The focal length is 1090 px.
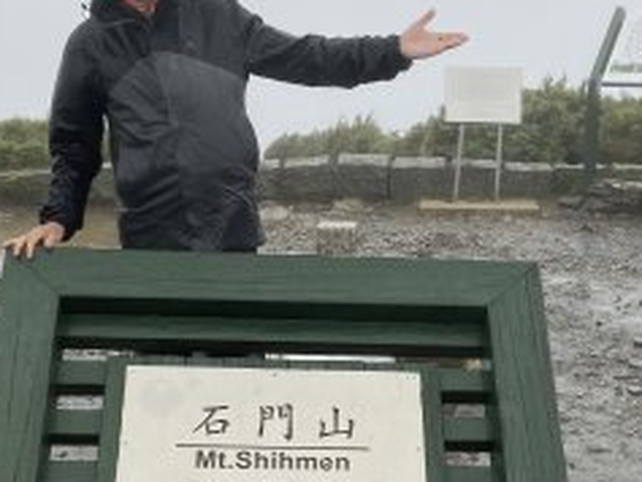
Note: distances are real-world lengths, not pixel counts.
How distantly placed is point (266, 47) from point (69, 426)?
143 cm

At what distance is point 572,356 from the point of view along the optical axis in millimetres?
6315

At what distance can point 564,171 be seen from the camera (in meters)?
10.6

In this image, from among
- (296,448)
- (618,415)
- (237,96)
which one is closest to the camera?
(296,448)

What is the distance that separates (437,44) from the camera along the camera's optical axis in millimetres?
3725

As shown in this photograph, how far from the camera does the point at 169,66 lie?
3.47 metres

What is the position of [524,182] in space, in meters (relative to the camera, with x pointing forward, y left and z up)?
(10.57, -1.97, 0.56)

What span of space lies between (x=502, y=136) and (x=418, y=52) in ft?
23.6

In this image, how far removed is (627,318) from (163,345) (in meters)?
4.53

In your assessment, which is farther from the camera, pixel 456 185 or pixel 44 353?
pixel 456 185

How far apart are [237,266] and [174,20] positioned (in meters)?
0.86

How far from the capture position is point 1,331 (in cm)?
309

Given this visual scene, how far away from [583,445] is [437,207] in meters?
5.16

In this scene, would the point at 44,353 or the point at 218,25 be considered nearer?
the point at 44,353

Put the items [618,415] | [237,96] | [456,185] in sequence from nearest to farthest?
[237,96] → [618,415] → [456,185]

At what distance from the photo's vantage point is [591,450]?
5033 mm

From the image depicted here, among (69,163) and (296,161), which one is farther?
(296,161)

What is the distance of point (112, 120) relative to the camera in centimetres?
350

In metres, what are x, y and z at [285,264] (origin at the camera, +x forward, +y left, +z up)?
(3.29, 0.11, -0.07)

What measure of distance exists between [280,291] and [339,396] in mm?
376

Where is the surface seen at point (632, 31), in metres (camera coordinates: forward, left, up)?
(10.27, -2.92, 1.96)

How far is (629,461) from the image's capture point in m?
4.89

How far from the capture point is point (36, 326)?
312 cm
